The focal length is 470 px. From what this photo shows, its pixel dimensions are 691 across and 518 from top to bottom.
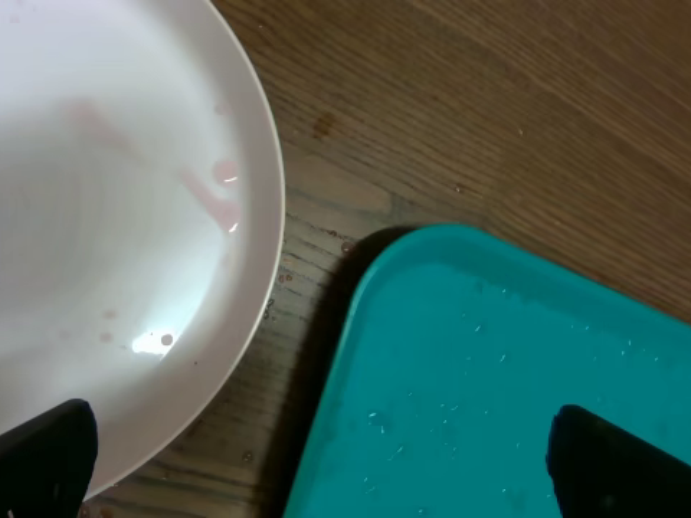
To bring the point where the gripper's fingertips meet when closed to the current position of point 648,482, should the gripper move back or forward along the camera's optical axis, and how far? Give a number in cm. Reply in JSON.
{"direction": "back", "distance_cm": 2.5}

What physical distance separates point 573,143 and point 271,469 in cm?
22.2

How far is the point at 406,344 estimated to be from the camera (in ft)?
0.667

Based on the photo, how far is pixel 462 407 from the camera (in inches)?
8.41

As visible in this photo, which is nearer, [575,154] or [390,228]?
[390,228]

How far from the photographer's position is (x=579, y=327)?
0.246 metres

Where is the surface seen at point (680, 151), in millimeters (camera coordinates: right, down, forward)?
(204, -66, 293)

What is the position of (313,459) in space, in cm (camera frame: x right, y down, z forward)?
(-1.2, 7.6, 17.7)

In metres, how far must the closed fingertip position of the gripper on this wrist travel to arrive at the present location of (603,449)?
0.051

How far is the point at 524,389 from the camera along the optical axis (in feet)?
0.751

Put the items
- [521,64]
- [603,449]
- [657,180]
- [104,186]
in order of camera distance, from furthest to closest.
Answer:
[657,180], [521,64], [104,186], [603,449]

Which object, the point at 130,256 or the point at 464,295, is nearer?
the point at 130,256

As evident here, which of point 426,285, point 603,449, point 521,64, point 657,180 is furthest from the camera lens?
point 657,180

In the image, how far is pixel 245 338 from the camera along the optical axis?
6.02 inches

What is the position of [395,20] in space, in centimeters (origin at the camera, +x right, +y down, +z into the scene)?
(2.2, -10.9, 21.4)

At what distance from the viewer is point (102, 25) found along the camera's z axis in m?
0.158

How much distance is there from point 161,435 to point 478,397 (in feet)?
0.462

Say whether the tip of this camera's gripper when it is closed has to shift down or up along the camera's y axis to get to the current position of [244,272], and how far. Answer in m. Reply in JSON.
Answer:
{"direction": "up", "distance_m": 0.029}

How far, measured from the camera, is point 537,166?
9.61 inches

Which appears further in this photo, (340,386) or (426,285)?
(426,285)

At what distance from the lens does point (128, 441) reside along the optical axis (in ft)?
0.468

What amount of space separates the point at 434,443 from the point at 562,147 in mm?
166

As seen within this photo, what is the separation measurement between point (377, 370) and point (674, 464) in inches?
5.18

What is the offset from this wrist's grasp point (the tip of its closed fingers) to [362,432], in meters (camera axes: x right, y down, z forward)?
(0.012, 0.037, 0.097)

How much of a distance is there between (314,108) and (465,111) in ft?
0.256

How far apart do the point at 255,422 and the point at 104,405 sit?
0.179 feet

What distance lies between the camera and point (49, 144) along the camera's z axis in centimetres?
15.1
